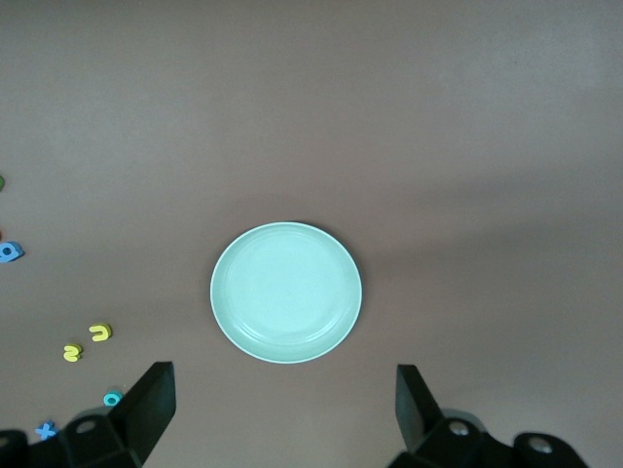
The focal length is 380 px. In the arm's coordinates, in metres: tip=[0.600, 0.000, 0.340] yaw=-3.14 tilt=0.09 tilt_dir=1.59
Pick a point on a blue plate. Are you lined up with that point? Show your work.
Blue plate: at (286, 285)
Spot straight below the gripper: (302, 230)
Error right in the image: about -0.023 m
Error up in the image: about -0.078 m
Image right, in the arm's axes = (cos(yaw), sin(yaw)) = (cos(-3.14), sin(-3.14)) = (-1.000, -0.002)
Image up, in the arm's axes = (-sin(yaw), cos(yaw)) = (0.002, -1.000)
Move = error right * image right + error up * image up = -0.023 * (-1.000, -0.002) + (-0.078) * (0.002, -1.000) = (0.023, 0.078) m
Goal = tip + move = (0.600, 0.000) + (0.023, 0.078) = (0.623, 0.078) m
Length of the move = sqrt(0.023^2 + 0.078^2) = 0.081 m
Lined up (within 0.02 m)? 0.081 >= 0.02, so no
